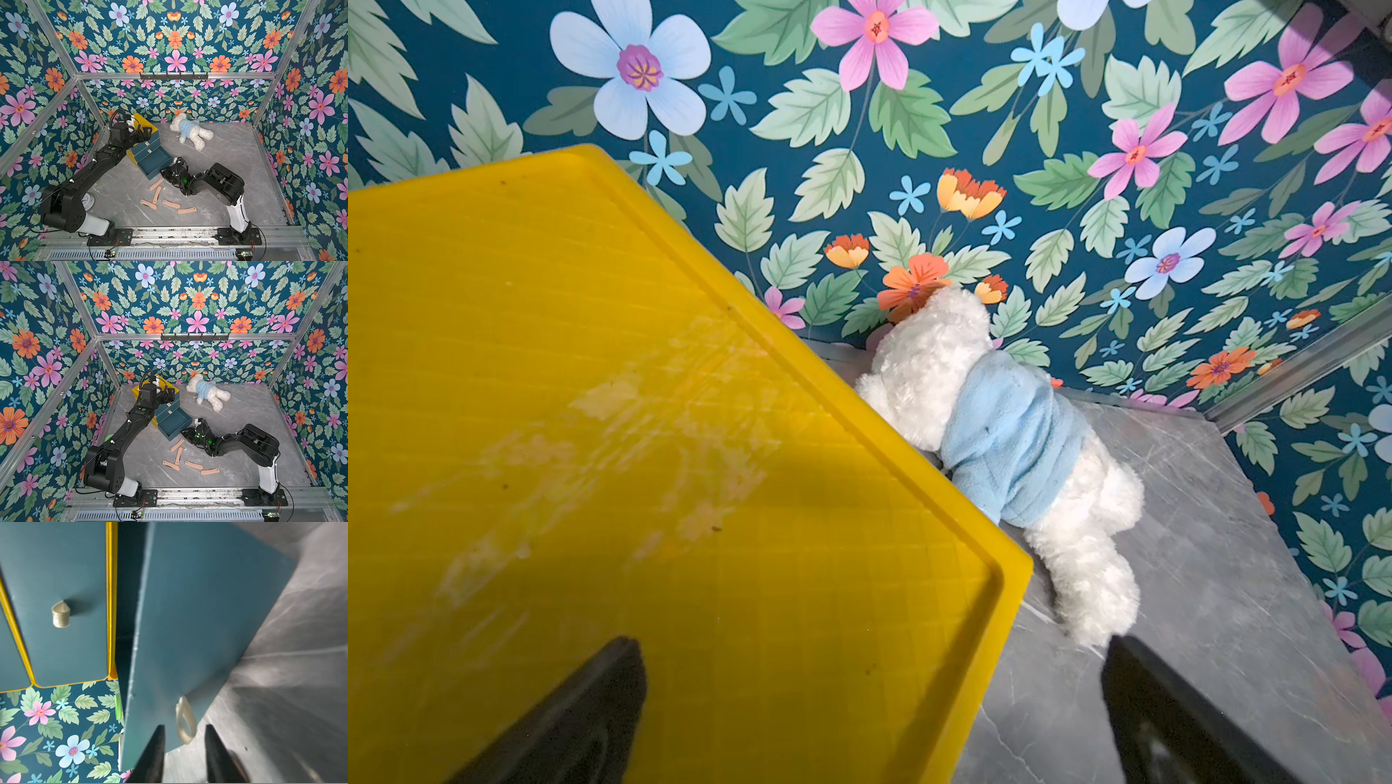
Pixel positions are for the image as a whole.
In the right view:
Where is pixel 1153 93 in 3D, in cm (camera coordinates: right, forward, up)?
(21.1, 34.7, 20.8)

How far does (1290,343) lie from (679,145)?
0.768 m

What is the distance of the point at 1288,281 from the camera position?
1.745ft

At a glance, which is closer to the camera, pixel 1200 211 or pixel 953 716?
pixel 953 716

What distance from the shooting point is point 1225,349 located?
0.624m

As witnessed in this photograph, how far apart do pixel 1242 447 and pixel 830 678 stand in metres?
0.861

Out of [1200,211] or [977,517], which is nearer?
[977,517]

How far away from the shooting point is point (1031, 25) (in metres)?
0.302

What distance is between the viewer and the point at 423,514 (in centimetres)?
9.0

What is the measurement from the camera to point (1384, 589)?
570 millimetres

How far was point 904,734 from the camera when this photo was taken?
0.329ft

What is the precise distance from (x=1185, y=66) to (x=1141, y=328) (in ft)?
0.951

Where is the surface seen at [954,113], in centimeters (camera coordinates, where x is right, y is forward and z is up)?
(6.1, 34.0, 18.7)

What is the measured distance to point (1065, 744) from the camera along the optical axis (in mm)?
352

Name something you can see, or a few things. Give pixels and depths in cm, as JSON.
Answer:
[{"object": "teddy", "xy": [1013, 442], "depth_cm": 37.3}, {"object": "yellow cabinet", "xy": [591, 442], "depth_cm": 10.7}]

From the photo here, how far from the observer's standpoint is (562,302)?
12.2 cm

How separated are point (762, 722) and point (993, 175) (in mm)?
386

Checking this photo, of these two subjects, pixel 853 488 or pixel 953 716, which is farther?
pixel 853 488
